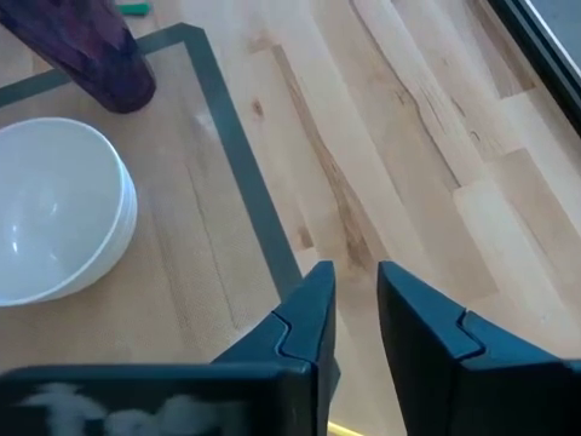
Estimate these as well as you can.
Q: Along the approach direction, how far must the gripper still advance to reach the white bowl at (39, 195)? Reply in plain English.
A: Roughly 9.1 inches ahead of the tips.
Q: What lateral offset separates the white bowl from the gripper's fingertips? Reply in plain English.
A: That's 10.4 inches to the left.
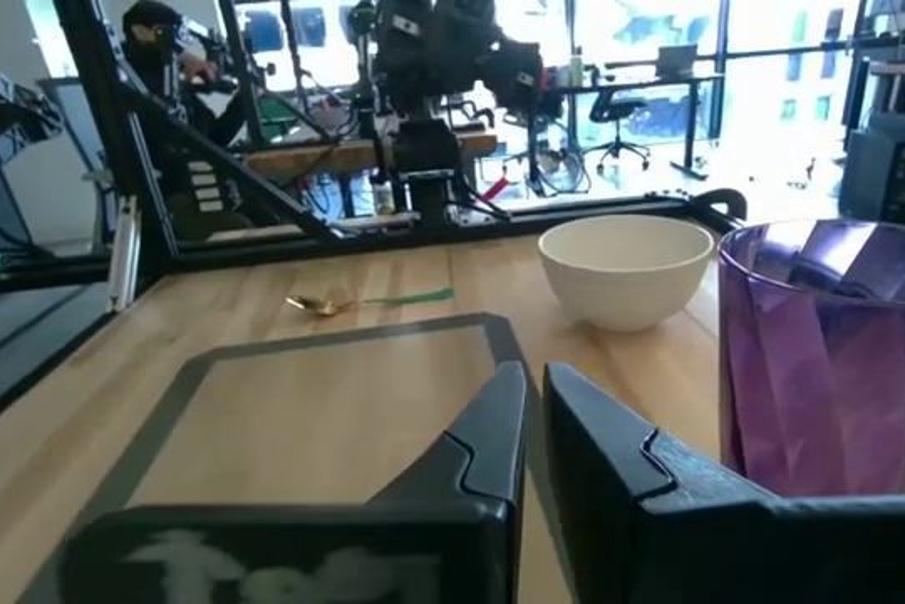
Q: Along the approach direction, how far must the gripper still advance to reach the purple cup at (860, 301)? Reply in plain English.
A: Roughly 2.2 inches ahead of the tips.
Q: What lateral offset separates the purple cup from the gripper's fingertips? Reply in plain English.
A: That's 3.9 inches to the right.
